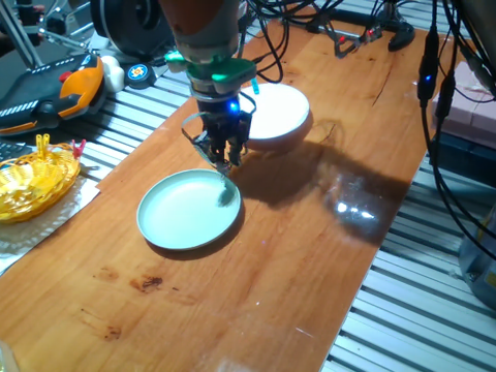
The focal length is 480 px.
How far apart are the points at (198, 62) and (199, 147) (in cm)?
15.7
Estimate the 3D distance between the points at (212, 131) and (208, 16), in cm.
22.2
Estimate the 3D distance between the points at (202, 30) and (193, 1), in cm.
4.8
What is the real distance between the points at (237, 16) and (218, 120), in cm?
18.2
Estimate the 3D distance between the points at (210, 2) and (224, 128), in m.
0.251
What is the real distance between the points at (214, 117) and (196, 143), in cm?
5.9
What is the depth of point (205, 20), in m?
0.697
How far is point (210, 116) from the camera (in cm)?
82.8
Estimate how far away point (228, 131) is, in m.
0.888
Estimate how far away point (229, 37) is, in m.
0.742
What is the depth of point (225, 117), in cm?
83.3
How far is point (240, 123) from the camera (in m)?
0.927
